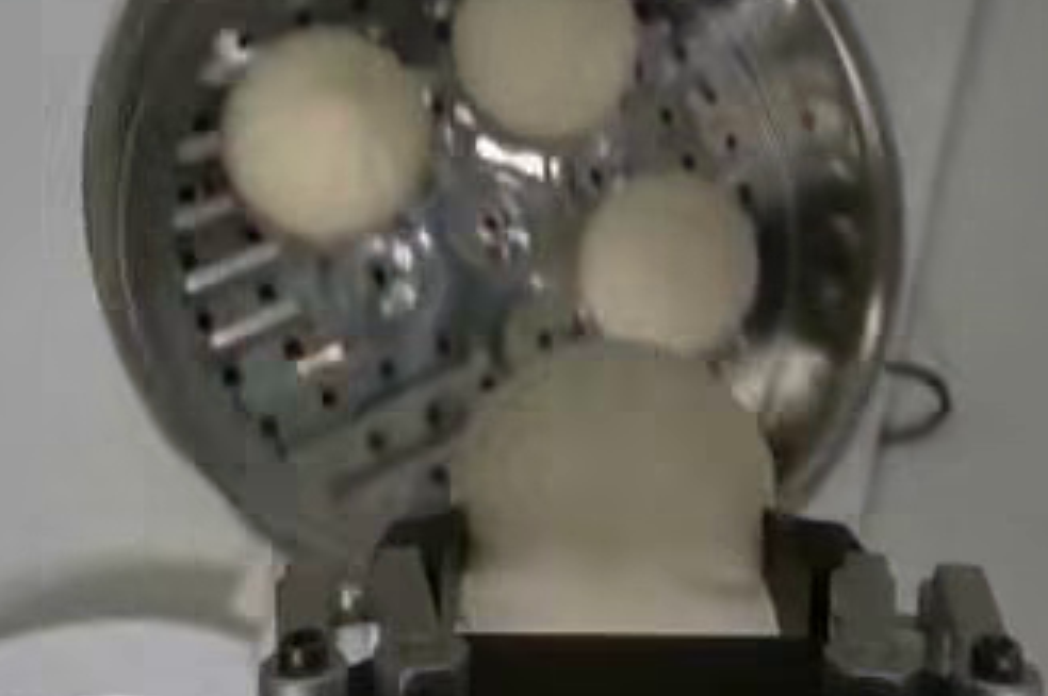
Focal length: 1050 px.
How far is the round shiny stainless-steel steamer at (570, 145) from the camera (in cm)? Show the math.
Actual size ≈ 28.6 cm
Edges: (87, 205), (880, 108)
Size in the image = √((880 - 87)² + (205 - 108)²) = 799 px
Depth = focal length · actual size / size in the image = 1050 · 28.6 / 799 = 37.6 cm
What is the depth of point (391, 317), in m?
0.41
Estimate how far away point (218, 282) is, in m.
0.39
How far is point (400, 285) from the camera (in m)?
0.41
